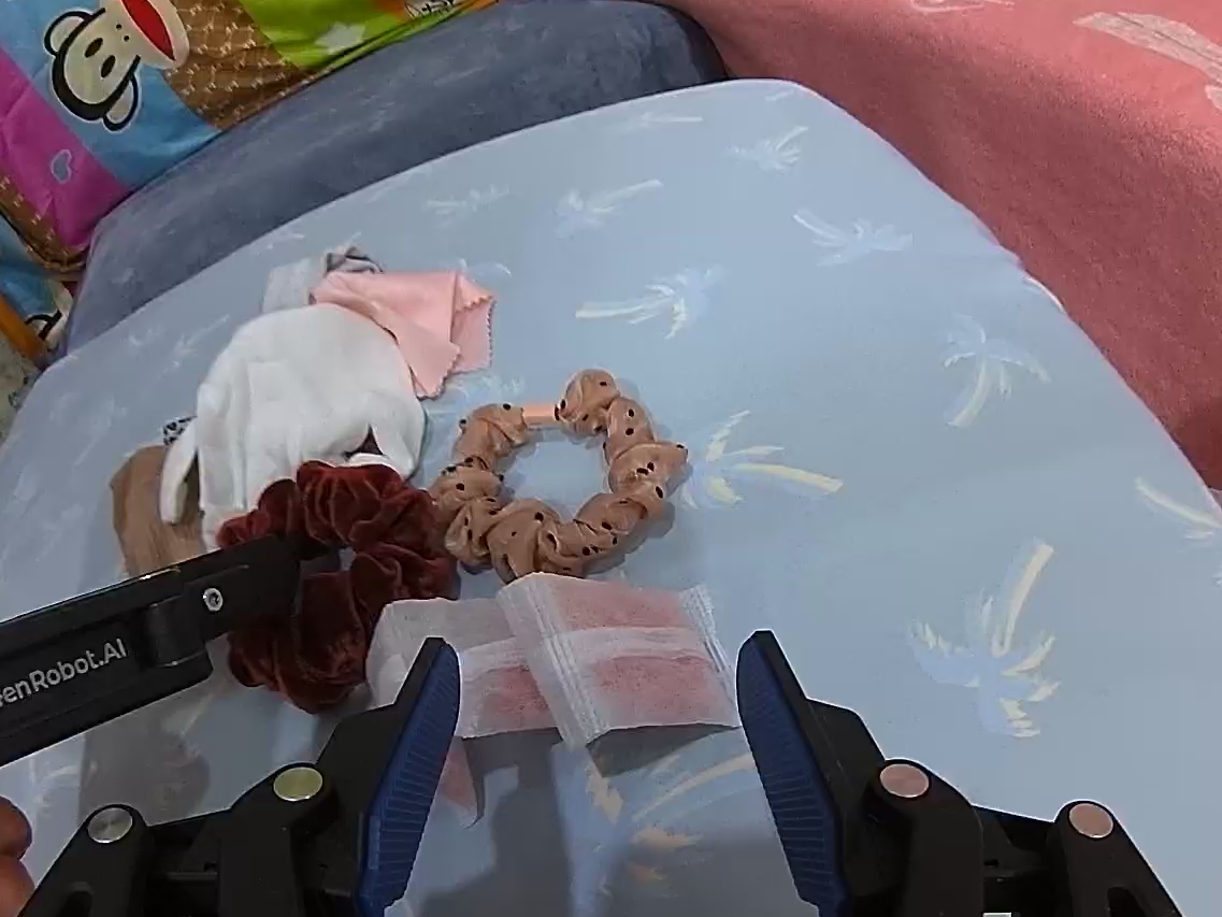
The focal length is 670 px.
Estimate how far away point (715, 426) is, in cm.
20.5
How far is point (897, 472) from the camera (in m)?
0.179
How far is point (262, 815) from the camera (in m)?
0.067
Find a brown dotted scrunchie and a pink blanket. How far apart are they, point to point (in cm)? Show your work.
Brown dotted scrunchie: at (525, 534), depth ~ 18.1 cm
Pink blanket: at (1104, 175), depth ~ 26.7 cm
Gap in the image plane ~ 36.7 cm
Depth gap = 26.7 - 18.1 = 8.6 cm
Distance = sqrt(gap in the image plane**2 + depth gap**2) = sqrt(36.7**2 + 8.6**2) = 37.7 cm
